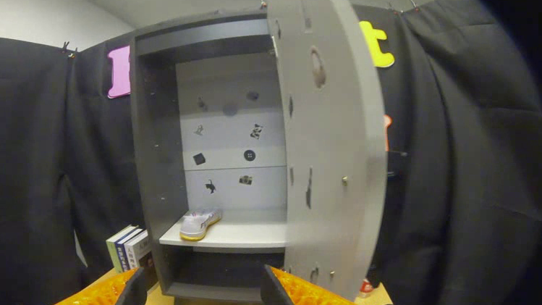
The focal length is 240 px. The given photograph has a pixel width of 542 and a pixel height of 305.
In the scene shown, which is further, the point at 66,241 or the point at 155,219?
the point at 66,241

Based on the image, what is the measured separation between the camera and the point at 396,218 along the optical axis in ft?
2.62

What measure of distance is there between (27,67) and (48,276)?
1.15 meters

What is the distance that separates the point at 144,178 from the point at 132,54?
373 millimetres

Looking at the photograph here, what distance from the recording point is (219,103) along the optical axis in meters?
0.79

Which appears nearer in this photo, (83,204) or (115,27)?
(83,204)

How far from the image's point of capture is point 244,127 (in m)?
0.79

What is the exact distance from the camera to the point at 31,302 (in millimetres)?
404

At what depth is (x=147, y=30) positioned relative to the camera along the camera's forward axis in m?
0.47

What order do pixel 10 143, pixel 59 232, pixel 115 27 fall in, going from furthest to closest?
pixel 115 27
pixel 59 232
pixel 10 143

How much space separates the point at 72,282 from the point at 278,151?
118.4 centimetres

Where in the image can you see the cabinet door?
(329, 147)

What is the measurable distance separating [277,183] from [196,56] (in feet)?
1.76

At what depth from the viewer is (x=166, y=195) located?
0.60 metres

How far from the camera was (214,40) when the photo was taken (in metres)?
0.51

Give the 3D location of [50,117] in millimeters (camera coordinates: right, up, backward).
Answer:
(-992, 238, -740)

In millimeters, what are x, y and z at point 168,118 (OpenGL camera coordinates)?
(-307, 127, -678)

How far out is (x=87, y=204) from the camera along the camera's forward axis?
2.764ft
